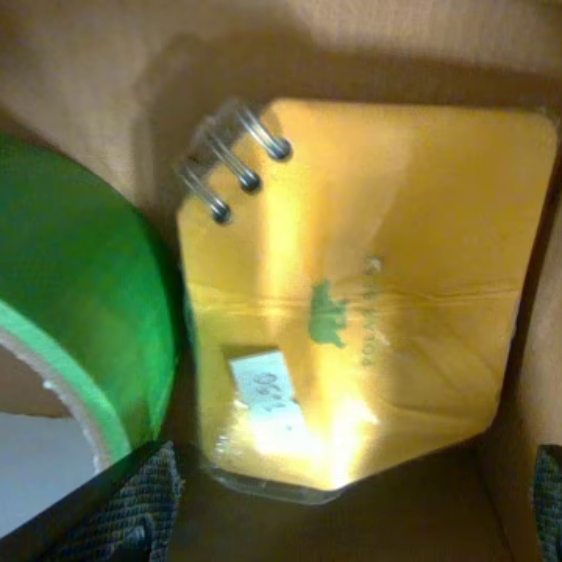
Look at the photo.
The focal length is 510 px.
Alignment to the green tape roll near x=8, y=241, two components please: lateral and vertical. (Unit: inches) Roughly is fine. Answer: 2 inches left; 2 inches up
